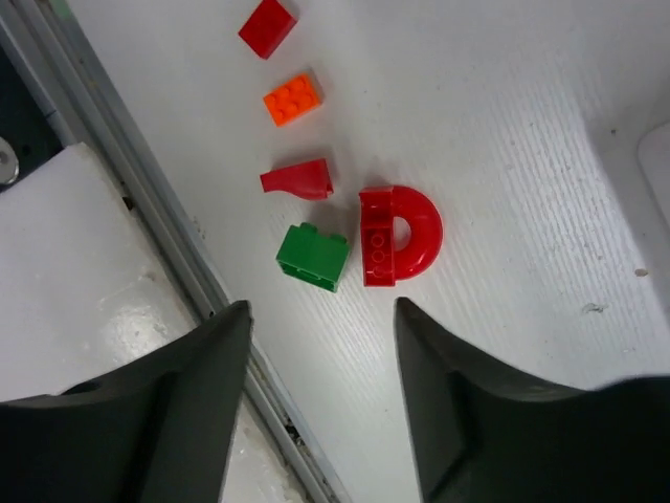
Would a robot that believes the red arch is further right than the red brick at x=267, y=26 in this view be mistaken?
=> no
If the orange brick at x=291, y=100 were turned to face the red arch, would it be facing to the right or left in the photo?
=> right
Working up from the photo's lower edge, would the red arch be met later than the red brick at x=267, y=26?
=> no
